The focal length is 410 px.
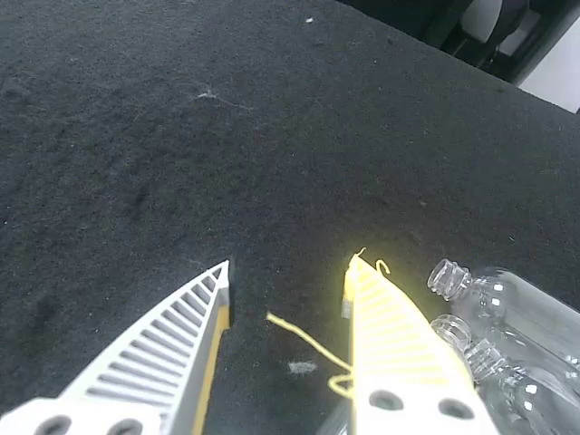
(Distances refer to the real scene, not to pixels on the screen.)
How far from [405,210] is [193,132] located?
0.146m

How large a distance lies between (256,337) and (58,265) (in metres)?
0.101

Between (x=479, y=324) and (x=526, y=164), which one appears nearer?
(x=479, y=324)

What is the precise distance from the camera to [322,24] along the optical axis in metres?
0.378

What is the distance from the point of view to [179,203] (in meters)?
0.233

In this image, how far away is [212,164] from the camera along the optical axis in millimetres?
254

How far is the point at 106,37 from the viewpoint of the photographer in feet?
0.981

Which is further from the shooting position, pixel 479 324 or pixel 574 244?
pixel 574 244

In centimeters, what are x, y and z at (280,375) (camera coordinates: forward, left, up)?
(19.2, -0.1, -7.6)

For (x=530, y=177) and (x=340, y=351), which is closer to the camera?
(x=340, y=351)

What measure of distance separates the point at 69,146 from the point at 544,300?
25.7 centimetres

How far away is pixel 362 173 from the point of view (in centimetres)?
27.9

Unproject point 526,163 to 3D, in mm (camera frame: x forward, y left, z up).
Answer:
(331, -198, 39)

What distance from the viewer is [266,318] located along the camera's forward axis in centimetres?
20.5

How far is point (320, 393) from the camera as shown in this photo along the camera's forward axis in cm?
19.1

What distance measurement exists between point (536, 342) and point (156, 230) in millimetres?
188

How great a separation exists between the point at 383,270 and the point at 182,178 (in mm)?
128

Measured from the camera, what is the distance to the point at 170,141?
0.257 meters

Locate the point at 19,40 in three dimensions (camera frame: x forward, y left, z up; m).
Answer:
(0.278, 0.175, 0.116)

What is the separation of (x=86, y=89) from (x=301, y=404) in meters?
0.227

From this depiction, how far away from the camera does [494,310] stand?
0.186 metres
